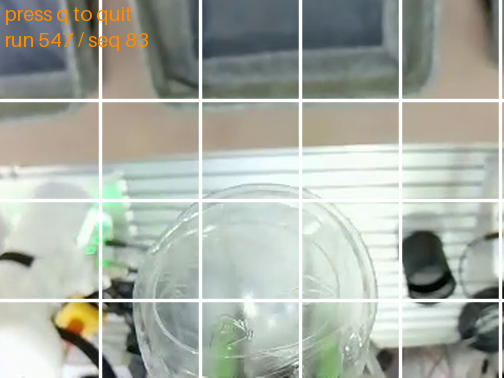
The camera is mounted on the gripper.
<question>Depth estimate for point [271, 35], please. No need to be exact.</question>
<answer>roughly 22 inches</answer>
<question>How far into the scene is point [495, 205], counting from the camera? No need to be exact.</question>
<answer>roughly 31 inches</answer>
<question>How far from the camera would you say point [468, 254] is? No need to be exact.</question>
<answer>roughly 34 inches</answer>
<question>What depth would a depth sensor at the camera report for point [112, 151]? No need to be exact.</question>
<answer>roughly 25 inches</answer>
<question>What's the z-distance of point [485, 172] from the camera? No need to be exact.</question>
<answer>roughly 31 inches</answer>
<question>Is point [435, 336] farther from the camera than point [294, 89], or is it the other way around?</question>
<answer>point [435, 336]</answer>
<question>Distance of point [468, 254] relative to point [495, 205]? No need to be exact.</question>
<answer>roughly 4 inches</answer>
